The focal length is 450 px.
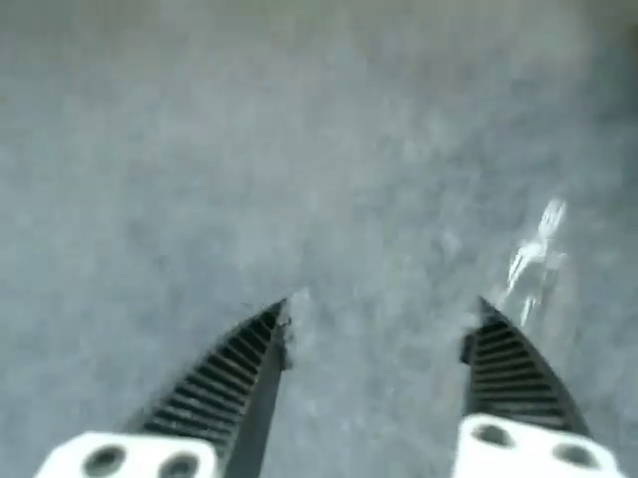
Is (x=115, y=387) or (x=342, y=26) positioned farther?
(x=342, y=26)

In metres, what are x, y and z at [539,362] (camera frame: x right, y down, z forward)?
(0.047, 0.027, 0.096)

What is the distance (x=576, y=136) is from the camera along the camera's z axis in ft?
0.727

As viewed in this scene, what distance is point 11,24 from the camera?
1.280 feet

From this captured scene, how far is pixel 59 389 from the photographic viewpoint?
225 millimetres

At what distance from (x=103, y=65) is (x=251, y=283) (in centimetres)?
22.2

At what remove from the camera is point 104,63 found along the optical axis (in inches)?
13.10

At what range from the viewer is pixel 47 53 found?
0.356 meters

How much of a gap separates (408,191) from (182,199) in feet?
0.418

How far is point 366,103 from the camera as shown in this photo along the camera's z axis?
260 mm

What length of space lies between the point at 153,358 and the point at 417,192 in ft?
0.506

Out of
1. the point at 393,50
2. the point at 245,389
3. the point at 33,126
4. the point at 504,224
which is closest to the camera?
the point at 245,389

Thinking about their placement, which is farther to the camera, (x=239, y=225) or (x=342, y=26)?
(x=342, y=26)

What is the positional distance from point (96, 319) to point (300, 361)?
0.377 feet

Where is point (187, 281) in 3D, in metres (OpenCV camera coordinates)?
(-0.068, 0.023, 0.235)

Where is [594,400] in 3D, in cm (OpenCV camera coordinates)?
(10.5, 6.2, 17.1)

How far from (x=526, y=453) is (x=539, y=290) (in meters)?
0.137

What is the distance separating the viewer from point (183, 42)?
322mm

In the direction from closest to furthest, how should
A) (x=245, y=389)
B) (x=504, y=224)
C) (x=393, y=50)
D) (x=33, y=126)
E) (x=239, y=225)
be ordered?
(x=245, y=389), (x=504, y=224), (x=239, y=225), (x=393, y=50), (x=33, y=126)

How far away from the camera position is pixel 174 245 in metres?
0.247

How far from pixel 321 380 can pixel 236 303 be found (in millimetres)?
58

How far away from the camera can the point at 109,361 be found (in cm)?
22.5

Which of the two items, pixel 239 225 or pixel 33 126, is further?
pixel 33 126
